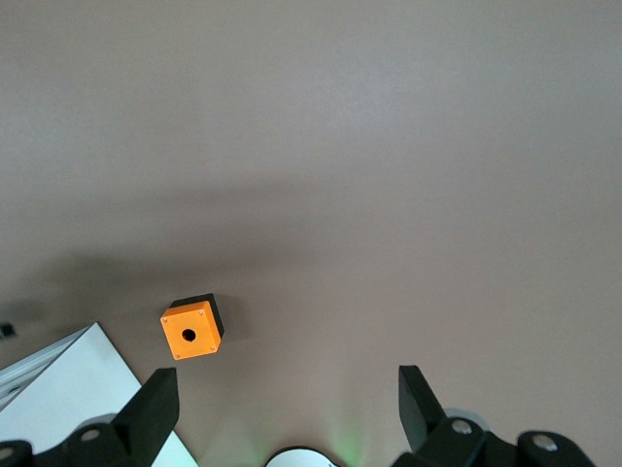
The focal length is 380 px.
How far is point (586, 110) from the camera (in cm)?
57.8
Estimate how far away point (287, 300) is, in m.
0.65
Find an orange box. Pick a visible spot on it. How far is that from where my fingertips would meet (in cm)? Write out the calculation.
Where the fingertips would meet: pixel (288, 372), depth ~ 16.4 cm
Orange box: pixel (192, 328), depth ~ 59.6 cm
Ahead = object depth - fingertip depth = 59.6 - 16.4 = 43.2 cm
Right of the fingertips ~ -18.0 cm
Down from the fingertips ~ 8.8 cm
Distance = sqrt(ahead**2 + right**2 + down**2) = sqrt(43.2**2 + (-18.0)**2 + 8.8**2) = 47.6 cm
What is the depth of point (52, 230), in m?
0.61
